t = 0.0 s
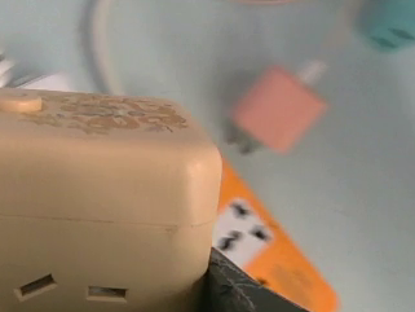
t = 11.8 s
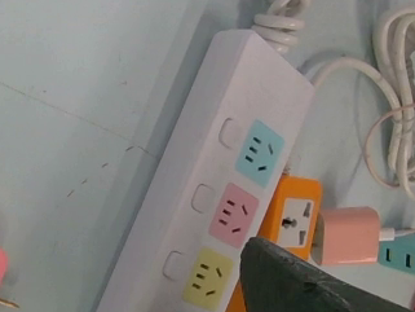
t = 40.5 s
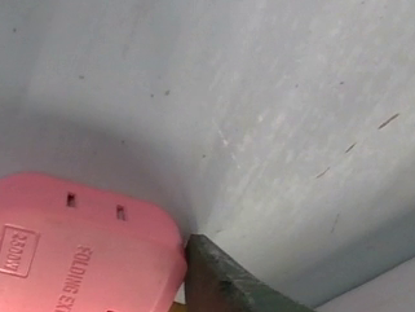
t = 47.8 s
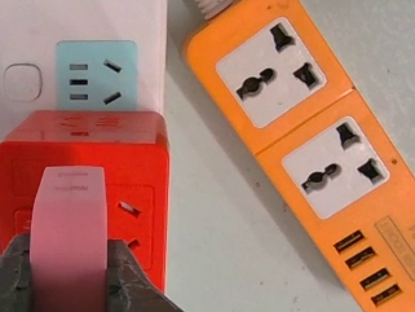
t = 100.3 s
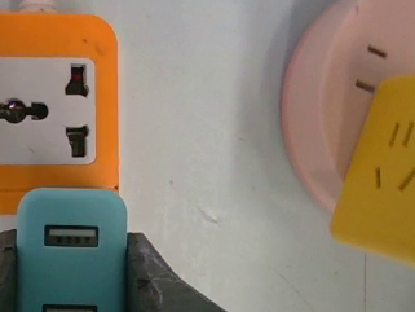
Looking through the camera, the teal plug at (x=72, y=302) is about 12.0 cm away.
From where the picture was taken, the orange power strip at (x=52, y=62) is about 17.0 cm away.
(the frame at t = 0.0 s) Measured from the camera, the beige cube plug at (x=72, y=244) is 10.2 cm away.
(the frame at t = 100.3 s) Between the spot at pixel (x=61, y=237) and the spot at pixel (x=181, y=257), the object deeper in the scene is the spot at pixel (x=181, y=257).
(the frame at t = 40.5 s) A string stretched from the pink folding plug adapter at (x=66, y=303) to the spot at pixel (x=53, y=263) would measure 1.2 cm.
